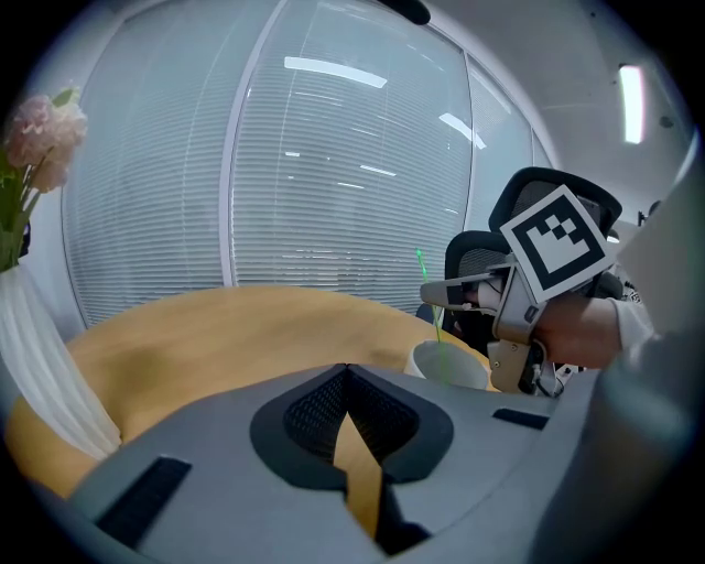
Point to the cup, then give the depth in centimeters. (451,365), 21.0 centimeters
